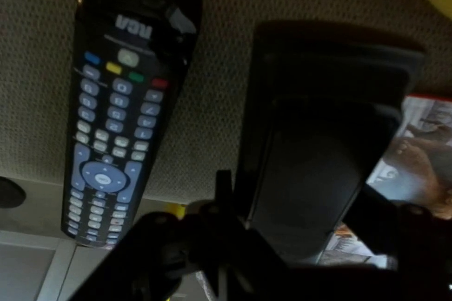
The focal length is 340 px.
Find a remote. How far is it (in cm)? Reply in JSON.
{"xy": [139, 11], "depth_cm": 12.9}
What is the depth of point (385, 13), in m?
0.160
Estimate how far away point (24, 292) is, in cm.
157.2
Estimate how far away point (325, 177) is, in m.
0.120
